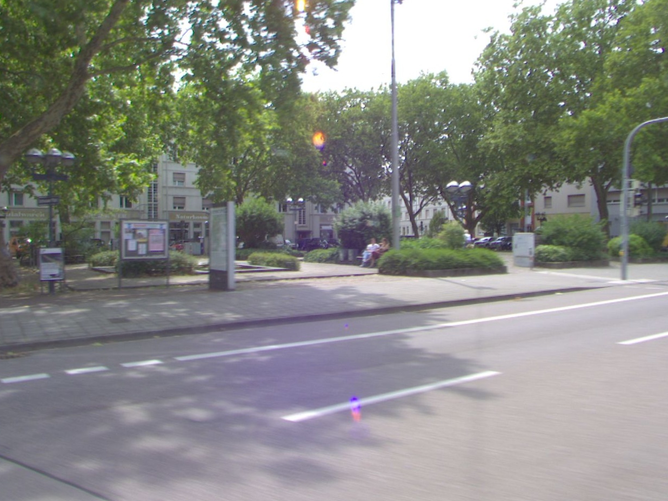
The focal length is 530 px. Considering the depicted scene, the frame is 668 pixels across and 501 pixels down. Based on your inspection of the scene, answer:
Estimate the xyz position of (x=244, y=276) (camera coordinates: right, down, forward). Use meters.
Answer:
(-3.32, 0.93, 19.57)

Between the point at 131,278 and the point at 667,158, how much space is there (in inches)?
1449

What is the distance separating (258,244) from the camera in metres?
34.7

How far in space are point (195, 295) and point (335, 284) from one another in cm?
496

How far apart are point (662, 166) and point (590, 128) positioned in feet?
16.5

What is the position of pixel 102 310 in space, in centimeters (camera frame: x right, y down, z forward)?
(-492, 122, 1129)

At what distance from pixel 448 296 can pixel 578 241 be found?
1427 cm

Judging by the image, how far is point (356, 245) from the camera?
1126 inches

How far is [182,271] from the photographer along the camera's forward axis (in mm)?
20178

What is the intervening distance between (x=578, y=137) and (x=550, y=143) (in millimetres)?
7660

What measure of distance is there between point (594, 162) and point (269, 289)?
3247 centimetres

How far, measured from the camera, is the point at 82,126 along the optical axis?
22.4 meters

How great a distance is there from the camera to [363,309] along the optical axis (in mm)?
11857

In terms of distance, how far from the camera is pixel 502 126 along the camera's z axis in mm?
46542

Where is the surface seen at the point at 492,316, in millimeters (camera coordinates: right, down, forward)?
(3434, 1379, 11543)

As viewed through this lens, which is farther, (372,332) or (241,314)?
(241,314)

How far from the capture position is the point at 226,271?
14.6 meters

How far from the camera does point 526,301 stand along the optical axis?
14.6m

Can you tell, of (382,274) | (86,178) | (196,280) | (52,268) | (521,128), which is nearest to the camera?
(52,268)

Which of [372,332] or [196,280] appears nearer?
[372,332]

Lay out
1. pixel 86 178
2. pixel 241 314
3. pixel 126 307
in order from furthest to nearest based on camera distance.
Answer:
1. pixel 86 178
2. pixel 126 307
3. pixel 241 314

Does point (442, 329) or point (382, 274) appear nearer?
point (442, 329)

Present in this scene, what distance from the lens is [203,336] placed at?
30.5 feet
